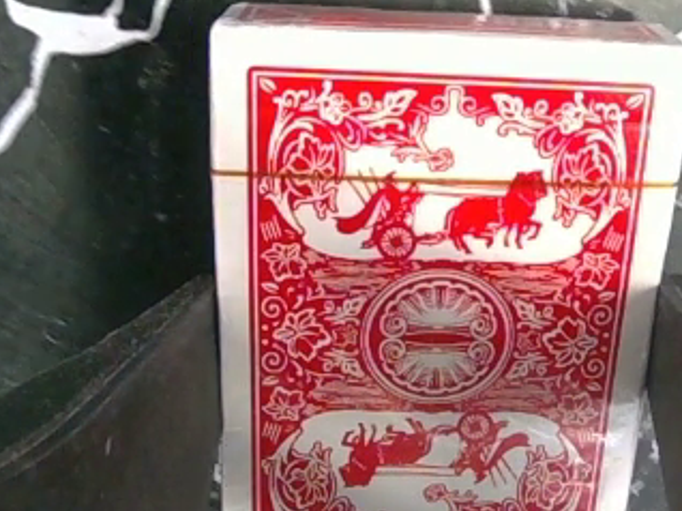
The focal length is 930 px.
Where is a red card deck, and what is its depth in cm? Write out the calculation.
Pixel: (447, 151)
Opposite edges: (219, 289), (655, 289)
Apparent span = 655 - 219 = 436 px
Actual span ~ 6.2 cm
Depth = focal length * actual span / apparent span = 930 * 6.2 / 436 = 13.2 cm
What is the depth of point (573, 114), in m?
0.12
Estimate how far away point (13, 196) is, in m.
0.14
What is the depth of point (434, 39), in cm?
12.1
